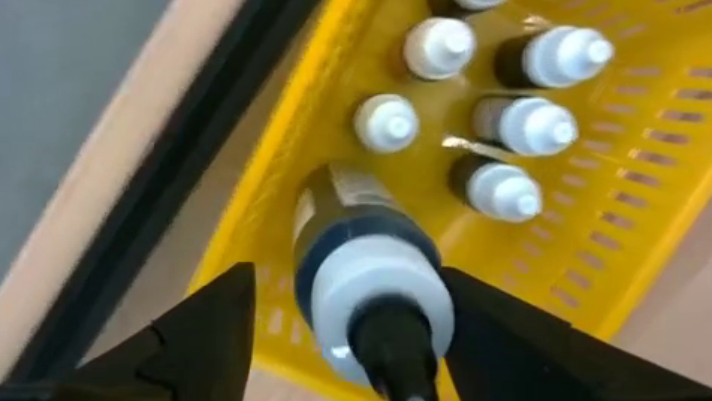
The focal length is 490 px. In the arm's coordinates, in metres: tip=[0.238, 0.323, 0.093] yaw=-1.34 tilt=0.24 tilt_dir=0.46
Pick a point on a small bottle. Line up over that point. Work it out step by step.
Small bottle: at (365, 279)
Spot straight below the gripper: (346, 284)
Gap right in the picture ≈ 0.003 m
Gap up in the picture ≈ 0.007 m
Picture right, in the arm's axes = (cos(yaw), sin(yaw)) = (cos(-1.34), sin(-1.34)) = (0.229, -0.973)
Picture up, in the arm's axes = (-sin(yaw), cos(yaw)) = (0.973, 0.229)
Move = gap right × picture right + gap up × picture up = 0.003 × (0.229, -0.973) + 0.007 × (0.973, 0.229) = (0.007, -0.001) m
New position = tip + move = (0.238, 0.323) + (0.007, -0.001) = (0.245, 0.322) m
Distance to move = √(0.007² + (-0.001)²) = 0.007 m
Lined up already (within 0.02 m)? 0.007 < 0.02, so yes
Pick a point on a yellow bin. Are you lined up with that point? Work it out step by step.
Yellow bin: at (657, 151)
Spot straight below the gripper: (346, 284)
Gap right in the picture ≈ 0.095 m
Gap up in the picture ≈ 0.029 m
Picture right, in the arm's axes = (cos(yaw), sin(yaw)) = (cos(-1.34), sin(-1.34)) = (0.229, -0.973)
Picture up, in the arm's axes = (-sin(yaw), cos(yaw)) = (0.973, 0.229)
Move = gap right × picture right + gap up × picture up = 0.095 × (0.229, -0.973) + 0.029 × (0.973, 0.229) = (0.050, -0.086) m
New position = tip + move = (0.238, 0.323) + (0.050, -0.086) = (0.288, 0.237) m
Distance to move = √(0.050² + (-0.086)²) = 0.099 m
Lined up (within 0.02 m)? 0.099 ≥ 0.02, so no
